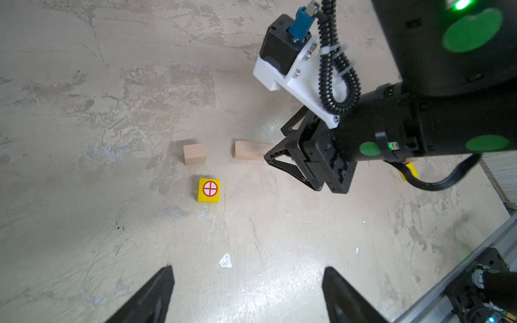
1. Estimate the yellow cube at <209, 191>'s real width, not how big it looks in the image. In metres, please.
0.029 metres
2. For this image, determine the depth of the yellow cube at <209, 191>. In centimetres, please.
25.0 centimetres
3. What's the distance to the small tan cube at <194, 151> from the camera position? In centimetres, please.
25.1 centimetres
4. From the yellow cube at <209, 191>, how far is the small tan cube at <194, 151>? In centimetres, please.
5.4 centimetres
